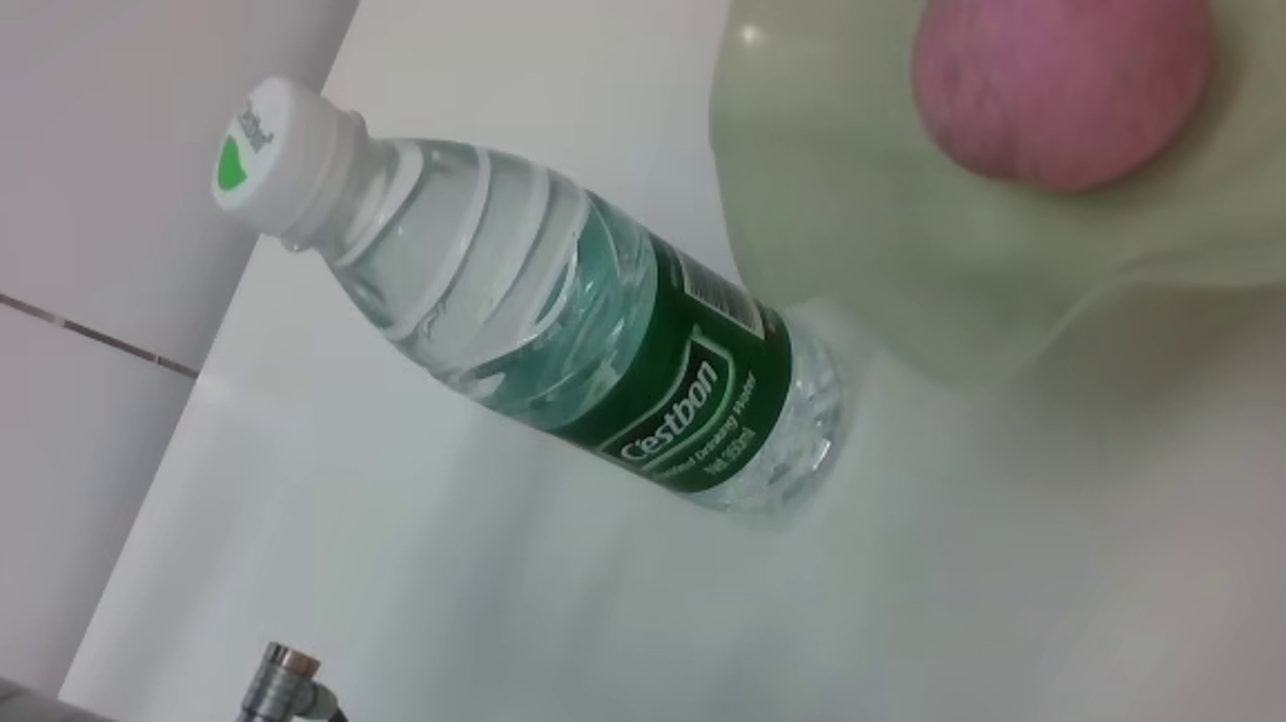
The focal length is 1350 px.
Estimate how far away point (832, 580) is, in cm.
37.1
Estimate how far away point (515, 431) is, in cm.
50.3
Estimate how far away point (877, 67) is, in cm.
38.2
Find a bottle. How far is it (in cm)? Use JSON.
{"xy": [493, 268], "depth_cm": 31.1}
